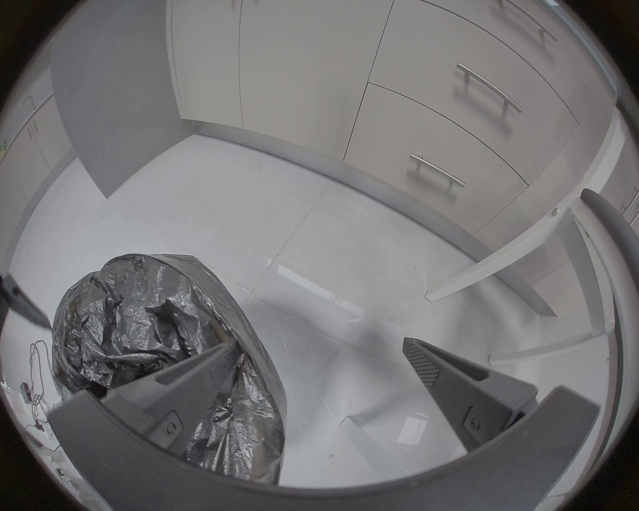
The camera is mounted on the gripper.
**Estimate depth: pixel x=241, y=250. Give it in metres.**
0.397

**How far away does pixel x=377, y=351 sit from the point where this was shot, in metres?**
0.337

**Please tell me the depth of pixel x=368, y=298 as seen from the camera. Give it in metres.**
0.394

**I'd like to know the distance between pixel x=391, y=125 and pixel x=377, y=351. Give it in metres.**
0.512

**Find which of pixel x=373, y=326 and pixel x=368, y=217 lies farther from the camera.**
pixel x=368, y=217

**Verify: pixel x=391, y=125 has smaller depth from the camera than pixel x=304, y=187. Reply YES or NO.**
YES

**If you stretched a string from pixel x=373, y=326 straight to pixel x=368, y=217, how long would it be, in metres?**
0.322

